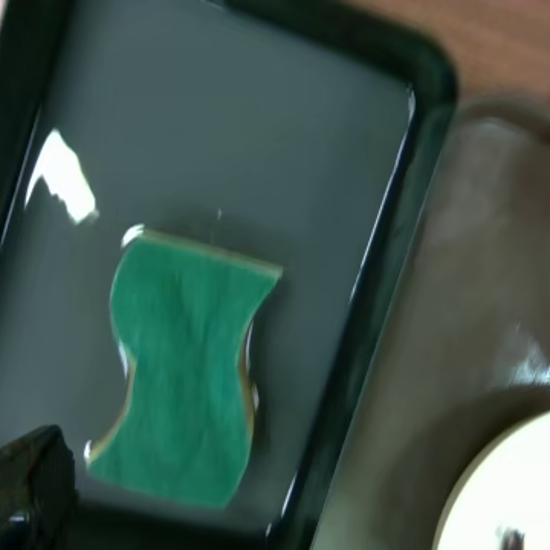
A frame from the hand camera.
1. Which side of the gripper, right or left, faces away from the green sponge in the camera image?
Right
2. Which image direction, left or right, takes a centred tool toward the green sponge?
Left
